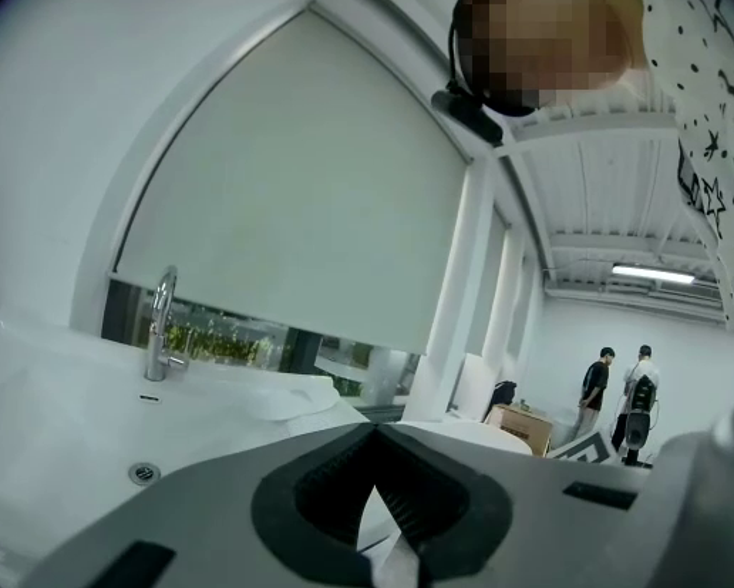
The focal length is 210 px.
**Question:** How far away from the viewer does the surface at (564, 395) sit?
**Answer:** 98.3 inches.

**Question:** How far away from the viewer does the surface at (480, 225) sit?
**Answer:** 54.5 inches.

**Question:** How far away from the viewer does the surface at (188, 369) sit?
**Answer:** 16.4 inches.

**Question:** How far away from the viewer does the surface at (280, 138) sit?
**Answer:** 27.6 inches.

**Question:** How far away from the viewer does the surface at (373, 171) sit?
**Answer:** 38.3 inches.

